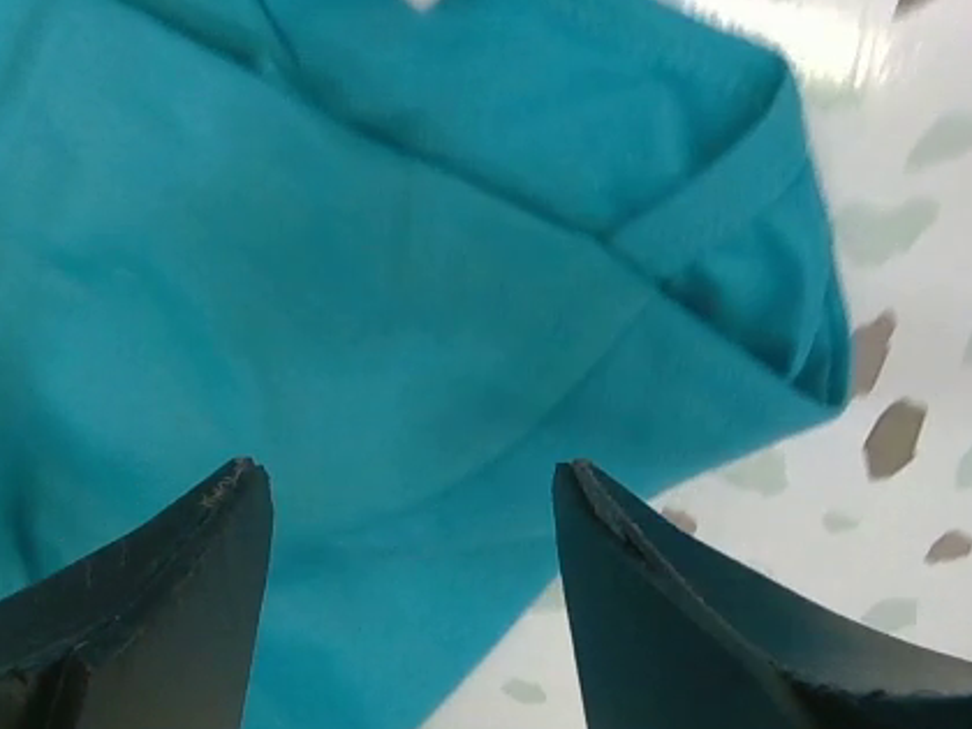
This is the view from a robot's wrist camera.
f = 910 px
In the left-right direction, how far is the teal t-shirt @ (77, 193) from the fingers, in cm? About 7.3 cm left, I think.
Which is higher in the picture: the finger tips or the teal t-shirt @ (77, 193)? In the picture, the teal t-shirt @ (77, 193) appears higher than the finger tips.
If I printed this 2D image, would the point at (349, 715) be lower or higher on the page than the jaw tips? The point at (349, 715) is lower in the 2D image.
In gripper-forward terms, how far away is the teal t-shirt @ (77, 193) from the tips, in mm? 76 mm more.
